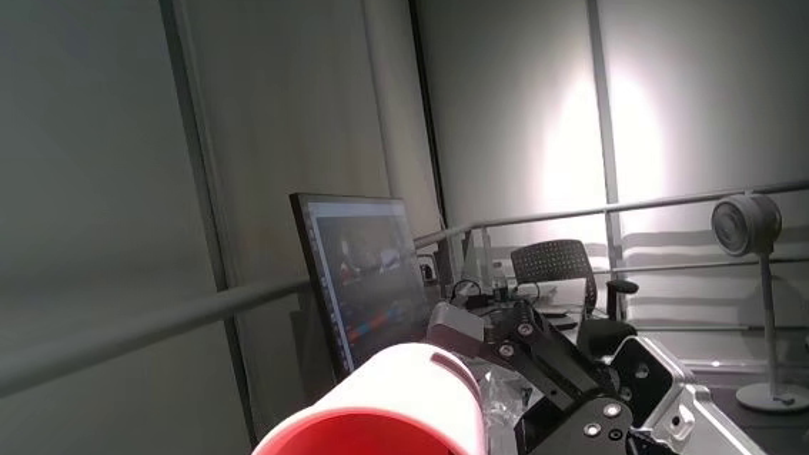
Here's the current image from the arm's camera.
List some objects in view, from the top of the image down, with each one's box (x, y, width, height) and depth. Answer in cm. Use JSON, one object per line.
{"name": "black computer monitor", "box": [291, 194, 138, 184], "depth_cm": 120.8}
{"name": "black office chair", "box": [511, 240, 128, 121], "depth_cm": 285.0}
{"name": "clear plastic bottle", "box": [492, 261, 16, 41], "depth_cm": 324.1}

